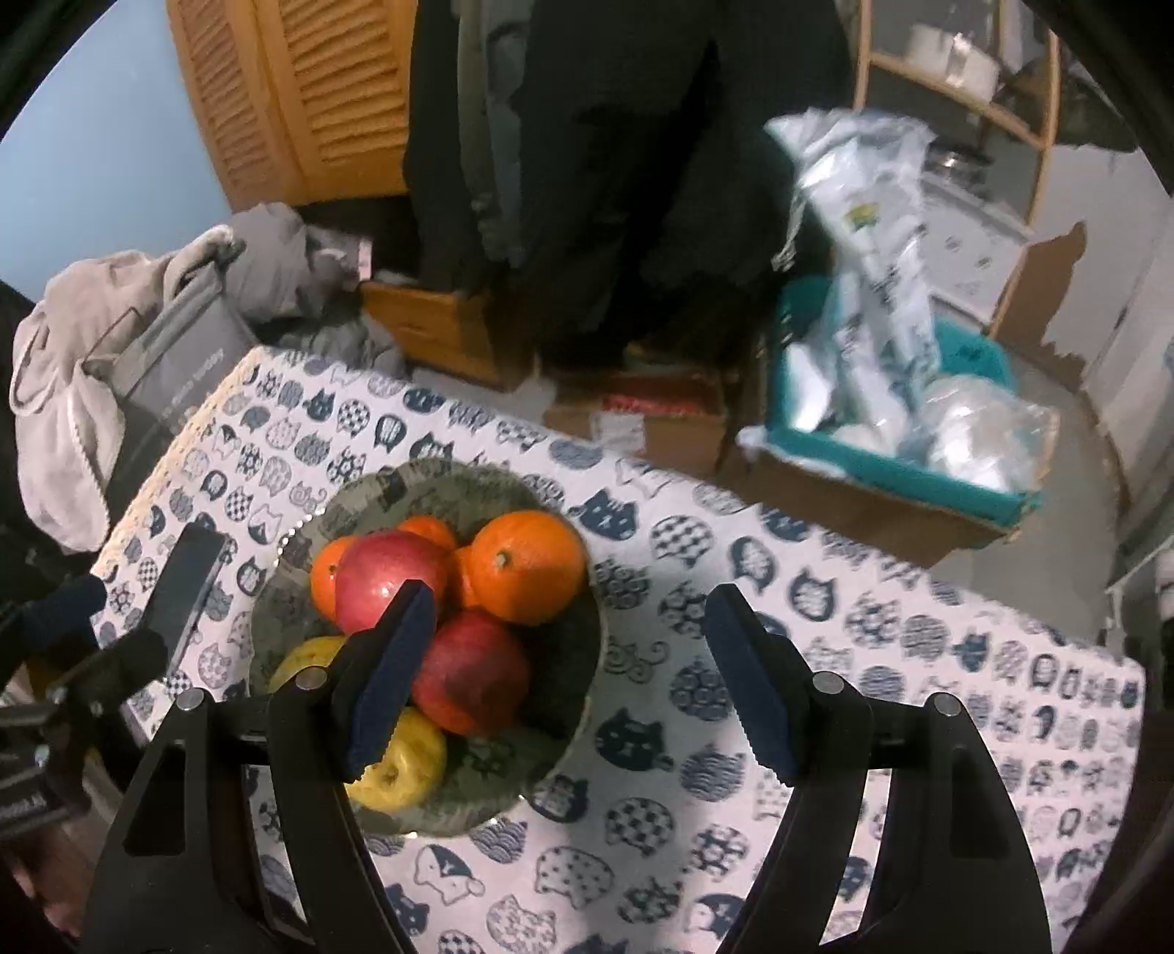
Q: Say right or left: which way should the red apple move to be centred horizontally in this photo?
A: Right.
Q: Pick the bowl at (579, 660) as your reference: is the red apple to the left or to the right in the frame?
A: Left.
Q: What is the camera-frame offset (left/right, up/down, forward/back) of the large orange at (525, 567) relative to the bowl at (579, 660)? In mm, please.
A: 27 mm left, 58 mm up and 18 mm back.
